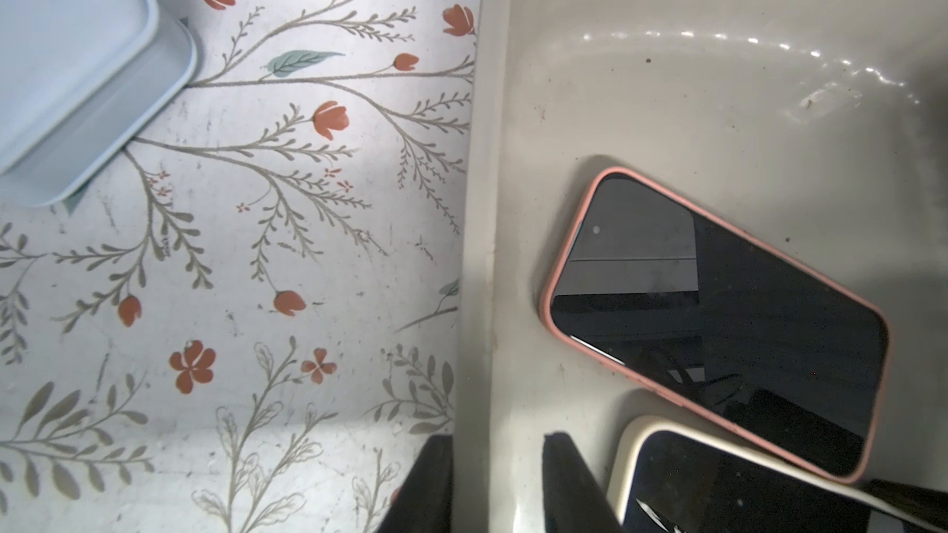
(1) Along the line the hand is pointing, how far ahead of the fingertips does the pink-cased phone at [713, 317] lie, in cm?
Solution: 5.3
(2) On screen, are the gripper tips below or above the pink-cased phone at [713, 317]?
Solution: below
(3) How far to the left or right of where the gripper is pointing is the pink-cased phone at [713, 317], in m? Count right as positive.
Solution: +0.087
